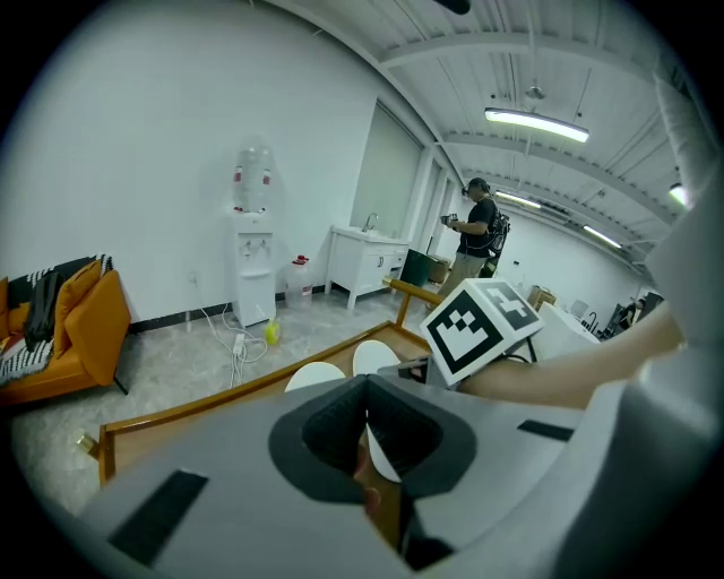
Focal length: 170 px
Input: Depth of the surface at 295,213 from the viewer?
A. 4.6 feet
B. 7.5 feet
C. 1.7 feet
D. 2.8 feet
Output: A
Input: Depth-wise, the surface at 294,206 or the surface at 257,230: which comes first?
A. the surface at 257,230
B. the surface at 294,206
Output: A
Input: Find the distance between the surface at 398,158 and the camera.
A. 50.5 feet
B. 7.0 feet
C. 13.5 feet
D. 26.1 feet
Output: B
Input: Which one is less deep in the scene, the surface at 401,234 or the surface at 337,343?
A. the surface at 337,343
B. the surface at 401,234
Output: A
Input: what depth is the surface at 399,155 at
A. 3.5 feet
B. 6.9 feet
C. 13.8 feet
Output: B
